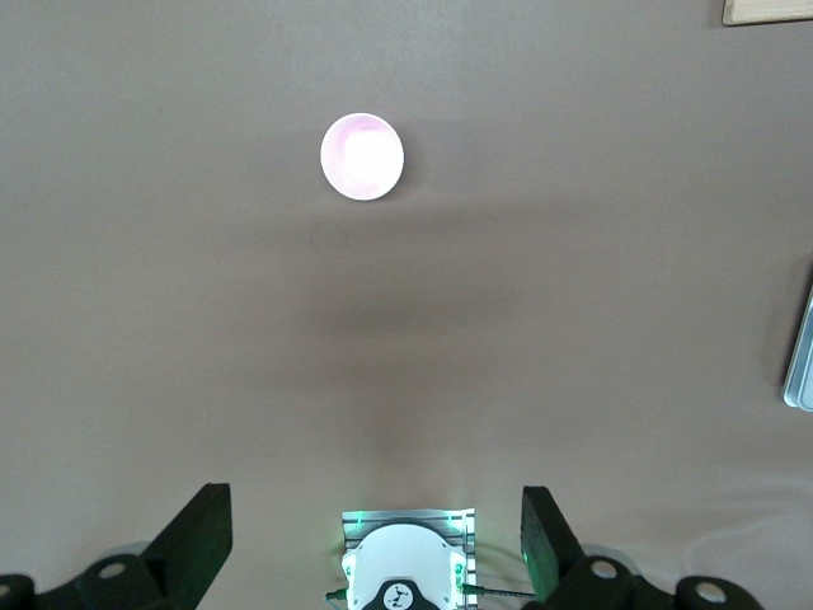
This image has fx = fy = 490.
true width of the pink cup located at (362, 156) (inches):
3.2
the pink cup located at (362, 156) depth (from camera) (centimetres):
50.3
